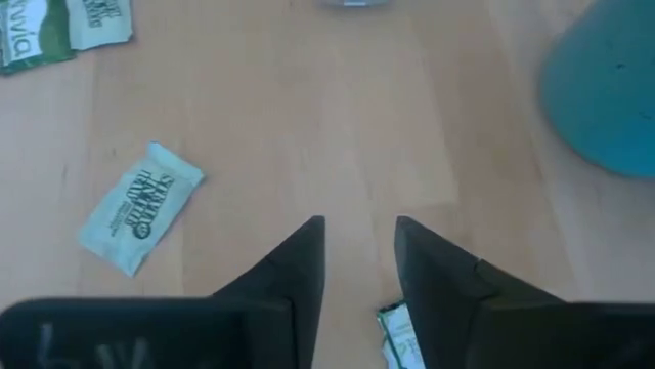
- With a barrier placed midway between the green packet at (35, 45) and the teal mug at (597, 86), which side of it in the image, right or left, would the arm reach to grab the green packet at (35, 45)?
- Left
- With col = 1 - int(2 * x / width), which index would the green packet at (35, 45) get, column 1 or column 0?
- Column 1
